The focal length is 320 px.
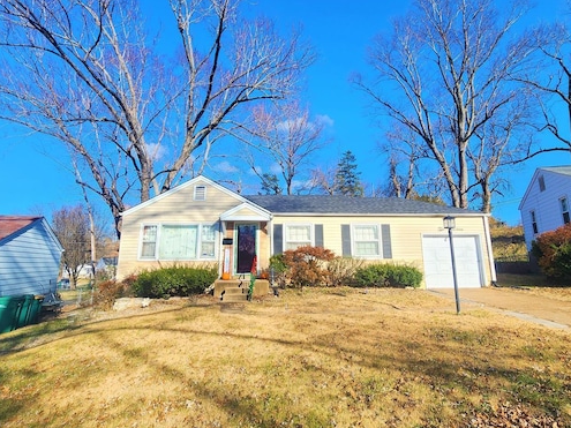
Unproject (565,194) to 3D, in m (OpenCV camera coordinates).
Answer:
(14.36, -1.00, 15.85)

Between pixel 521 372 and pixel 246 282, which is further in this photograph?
pixel 246 282

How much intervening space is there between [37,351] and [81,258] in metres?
29.8

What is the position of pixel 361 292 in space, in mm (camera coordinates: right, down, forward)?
(2913, 2977, 12168)

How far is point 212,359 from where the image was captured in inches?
229

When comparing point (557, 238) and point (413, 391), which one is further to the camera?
point (557, 238)

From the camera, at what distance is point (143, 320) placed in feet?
29.0

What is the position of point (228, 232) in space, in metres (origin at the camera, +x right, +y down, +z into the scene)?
(-2.39, 0.78, 13.68)

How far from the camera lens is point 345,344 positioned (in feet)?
20.0

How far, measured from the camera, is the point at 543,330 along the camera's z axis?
21.6 feet

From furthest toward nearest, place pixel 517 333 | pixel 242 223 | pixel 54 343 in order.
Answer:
pixel 242 223 → pixel 54 343 → pixel 517 333

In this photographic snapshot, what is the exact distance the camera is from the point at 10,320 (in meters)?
10.9

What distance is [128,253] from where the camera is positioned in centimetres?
1354

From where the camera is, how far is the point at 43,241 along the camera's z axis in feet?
52.4

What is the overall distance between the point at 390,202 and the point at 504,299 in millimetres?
7044

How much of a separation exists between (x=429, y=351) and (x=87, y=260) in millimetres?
37220

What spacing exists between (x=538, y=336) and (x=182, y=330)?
7478mm

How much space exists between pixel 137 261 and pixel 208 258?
290 centimetres

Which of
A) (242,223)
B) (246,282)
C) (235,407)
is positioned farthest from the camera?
(242,223)

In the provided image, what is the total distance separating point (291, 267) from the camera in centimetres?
1315

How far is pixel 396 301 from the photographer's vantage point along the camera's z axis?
410 inches

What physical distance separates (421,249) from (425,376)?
35.6 feet

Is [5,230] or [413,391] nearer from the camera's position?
[413,391]
